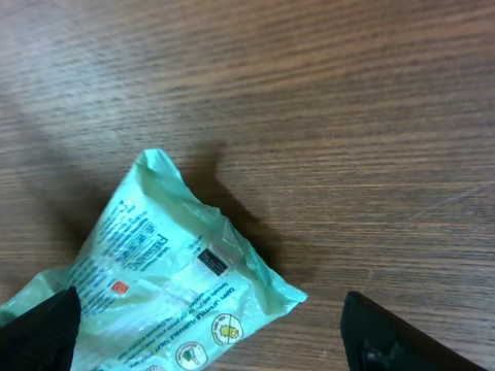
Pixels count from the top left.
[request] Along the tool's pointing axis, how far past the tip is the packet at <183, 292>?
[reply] About 0.023 meters.
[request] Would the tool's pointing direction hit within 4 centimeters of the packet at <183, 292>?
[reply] Yes.
